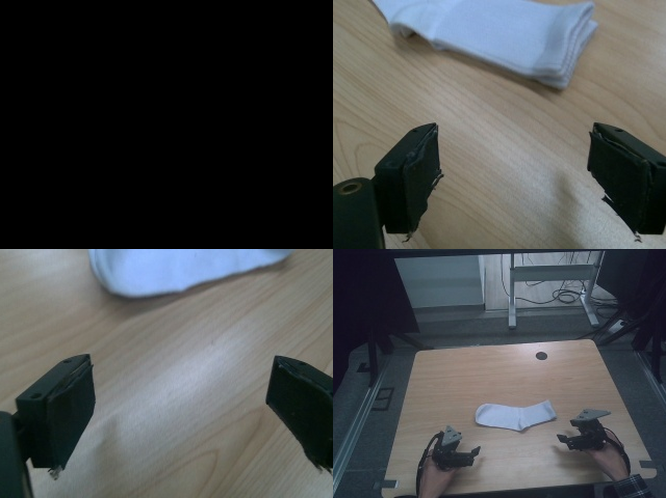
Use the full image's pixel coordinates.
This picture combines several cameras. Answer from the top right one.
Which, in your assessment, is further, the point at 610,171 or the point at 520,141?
the point at 520,141

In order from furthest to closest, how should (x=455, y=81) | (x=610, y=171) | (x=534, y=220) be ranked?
(x=455, y=81) > (x=534, y=220) > (x=610, y=171)

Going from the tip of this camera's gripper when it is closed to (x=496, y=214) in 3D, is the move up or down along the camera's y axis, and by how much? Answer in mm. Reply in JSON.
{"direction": "down", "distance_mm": 43}

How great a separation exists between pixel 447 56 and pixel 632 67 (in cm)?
13.8

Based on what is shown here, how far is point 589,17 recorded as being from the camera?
16.4 centimetres

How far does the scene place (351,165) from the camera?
140mm

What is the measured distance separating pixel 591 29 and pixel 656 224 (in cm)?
14.5

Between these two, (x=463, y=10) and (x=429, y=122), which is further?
(x=463, y=10)

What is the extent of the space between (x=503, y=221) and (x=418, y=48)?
147 millimetres

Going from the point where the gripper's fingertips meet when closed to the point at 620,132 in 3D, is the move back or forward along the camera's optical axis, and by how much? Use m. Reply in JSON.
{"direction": "back", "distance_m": 0.023}

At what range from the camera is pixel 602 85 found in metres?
0.160

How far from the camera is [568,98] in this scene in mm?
156

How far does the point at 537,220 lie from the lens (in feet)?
0.401

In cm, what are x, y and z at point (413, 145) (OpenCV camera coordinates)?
(-2.9, 0.7, 7.7)

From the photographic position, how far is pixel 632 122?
146 mm

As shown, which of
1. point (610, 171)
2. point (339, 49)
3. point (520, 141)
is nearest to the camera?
point (610, 171)

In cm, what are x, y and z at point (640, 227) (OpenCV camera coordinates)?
(4.5, 3.3, 7.2)

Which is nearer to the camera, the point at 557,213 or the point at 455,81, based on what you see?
the point at 557,213

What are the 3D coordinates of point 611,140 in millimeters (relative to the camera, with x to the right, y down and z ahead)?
(42, 6, 86)

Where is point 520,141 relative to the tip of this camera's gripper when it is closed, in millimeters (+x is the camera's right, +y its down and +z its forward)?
(7, 4, 31)

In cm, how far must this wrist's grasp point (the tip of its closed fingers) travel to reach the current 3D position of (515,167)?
3.1

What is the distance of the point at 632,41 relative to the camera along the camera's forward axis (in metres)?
0.178

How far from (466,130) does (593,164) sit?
0.266 feet

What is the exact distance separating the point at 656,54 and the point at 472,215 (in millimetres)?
174

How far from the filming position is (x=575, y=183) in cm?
13.1

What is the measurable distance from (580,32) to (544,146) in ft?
0.289

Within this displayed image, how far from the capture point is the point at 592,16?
19.2 centimetres
